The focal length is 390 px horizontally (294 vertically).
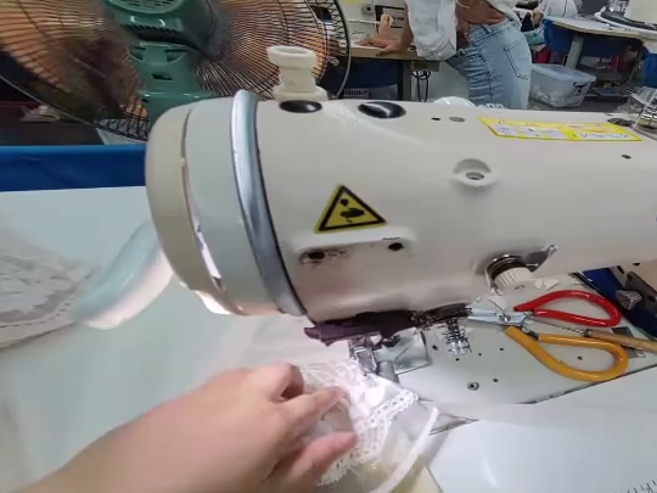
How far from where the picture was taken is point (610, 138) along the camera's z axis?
0.497 ft

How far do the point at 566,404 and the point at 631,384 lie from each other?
0.06 meters

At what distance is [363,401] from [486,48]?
1.15 m

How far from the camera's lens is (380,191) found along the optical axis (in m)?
0.14

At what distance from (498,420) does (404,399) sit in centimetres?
7.1

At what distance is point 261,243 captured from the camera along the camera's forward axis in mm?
141

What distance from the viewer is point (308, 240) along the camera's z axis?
0.14m

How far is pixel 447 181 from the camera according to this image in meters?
0.13

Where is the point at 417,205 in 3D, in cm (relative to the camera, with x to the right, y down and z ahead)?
(2.9, -1.9, 13.5)

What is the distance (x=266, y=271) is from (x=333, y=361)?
201 millimetres

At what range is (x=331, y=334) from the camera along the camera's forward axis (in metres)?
0.20

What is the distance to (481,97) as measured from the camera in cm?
104.6

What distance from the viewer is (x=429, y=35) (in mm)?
1022

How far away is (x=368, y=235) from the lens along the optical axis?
136mm

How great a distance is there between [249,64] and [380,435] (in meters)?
0.74

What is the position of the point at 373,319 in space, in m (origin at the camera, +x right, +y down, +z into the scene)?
(0.021, 0.048, 0.201)

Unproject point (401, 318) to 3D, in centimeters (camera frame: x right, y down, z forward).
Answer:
(3.5, 5.0, 20.6)
